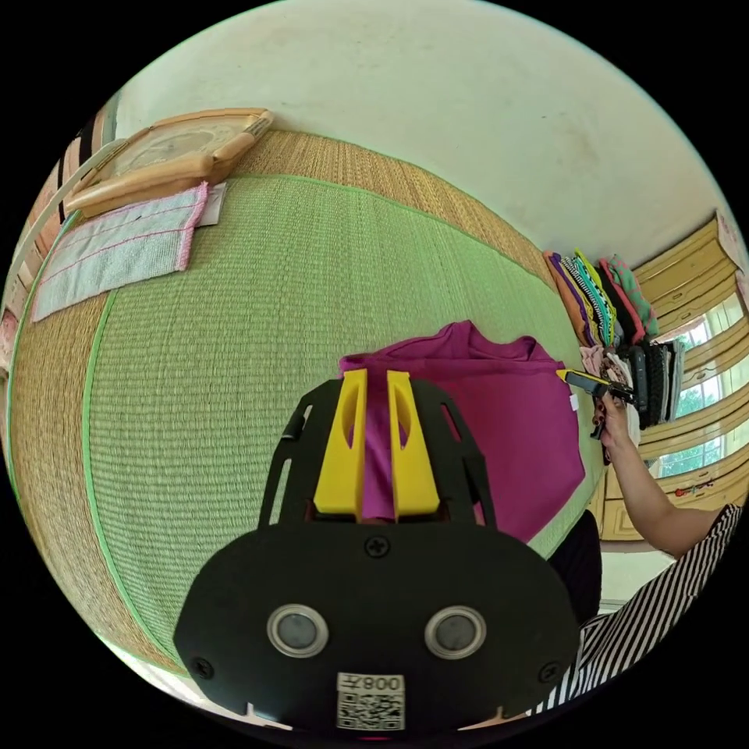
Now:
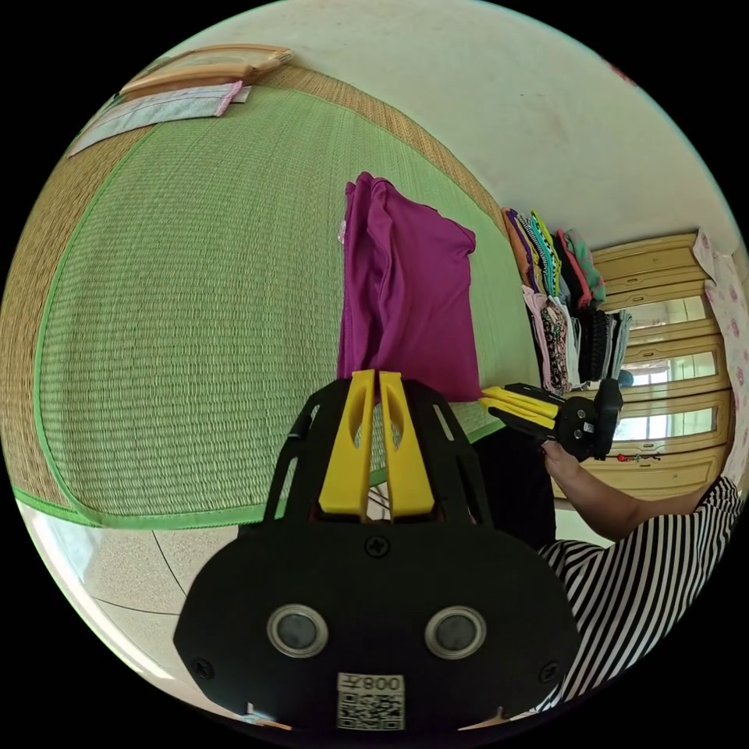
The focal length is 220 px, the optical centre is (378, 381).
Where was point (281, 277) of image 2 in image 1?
hidden
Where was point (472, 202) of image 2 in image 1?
[521, 270]
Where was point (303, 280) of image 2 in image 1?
hidden
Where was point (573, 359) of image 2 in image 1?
[635, 422]
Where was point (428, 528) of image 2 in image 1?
on the gripper
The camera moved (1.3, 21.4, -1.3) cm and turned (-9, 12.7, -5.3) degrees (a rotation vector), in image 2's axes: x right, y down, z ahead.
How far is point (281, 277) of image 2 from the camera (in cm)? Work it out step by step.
Same point in image 1: hidden, so can't triangulate
Estimated depth ≈ 17.7 cm
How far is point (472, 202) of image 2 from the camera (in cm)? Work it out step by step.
Same point in image 1: (521, 270)
Lens distortion: too large to triangulate
Estimated depth ≈ 51.4 cm
